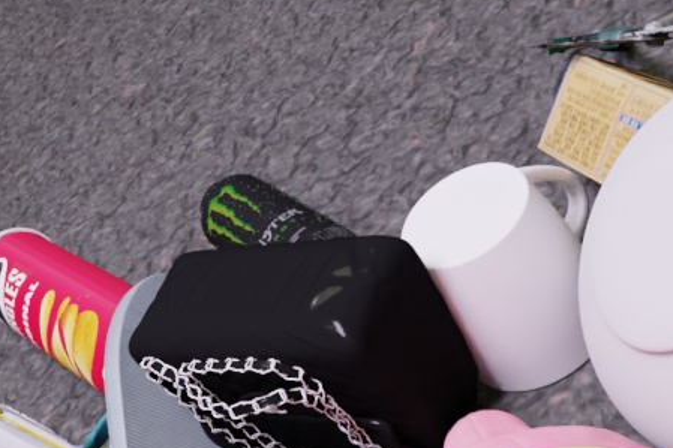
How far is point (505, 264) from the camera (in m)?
0.64
